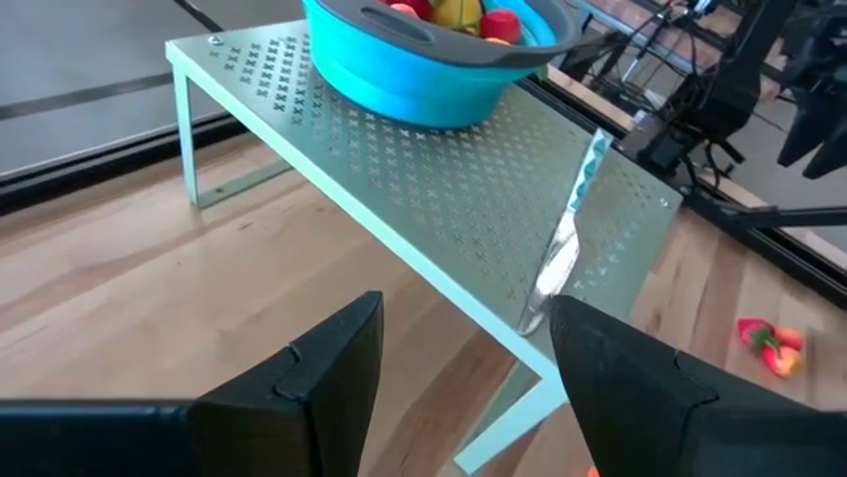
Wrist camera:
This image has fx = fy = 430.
what's the side-to-side gap from the fingers to the red apple @ (498, 21)
Right: 4.1 cm.

By how much should the gripper move forward to bring its tips level with the red apple @ (498, 21)?
Approx. 24.7 cm.

What's the image-vertical offset of the red apple @ (498, 21) from the gripper's line in the wrist camera?
Up: 9.9 cm.

